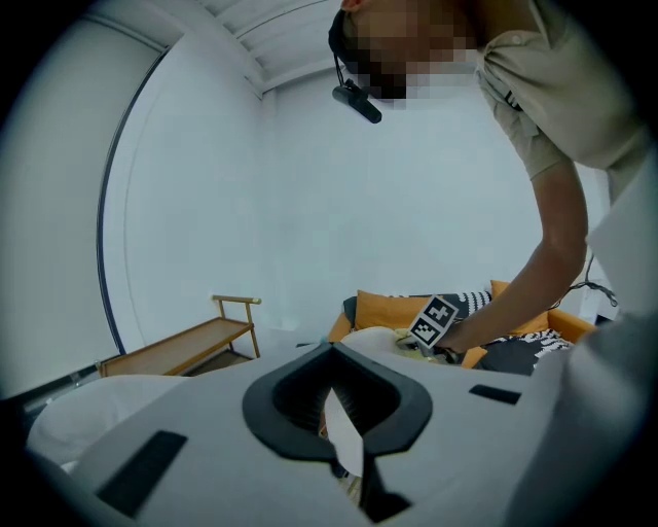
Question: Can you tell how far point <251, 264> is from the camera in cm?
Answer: 110.8

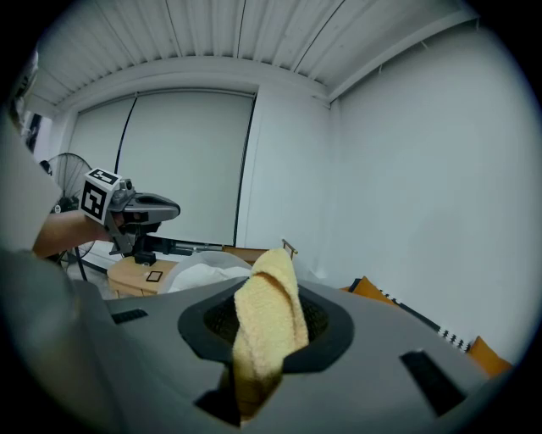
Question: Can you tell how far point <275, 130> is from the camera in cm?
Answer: 136.0

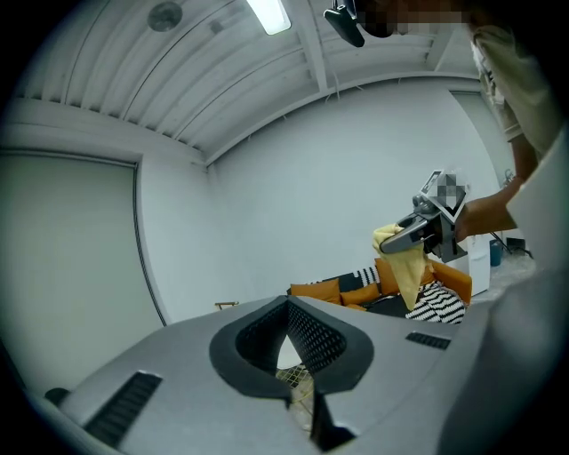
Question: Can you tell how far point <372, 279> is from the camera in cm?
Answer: 117.3

